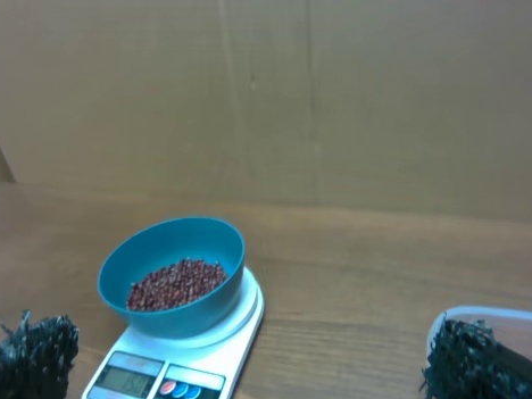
Only counting the approach direction, the scale at pixel <158, 373> is forward of the fingertip plane by 20.5 centimetres.
To be level with the blue bowl at pixel <196, 238>, the gripper must still advance 36.4 centimetres.
Aligning the claw with the scale at pixel <158, 373> in the gripper's frame takes 10.5 centimetres left and 25.3 centimetres down.
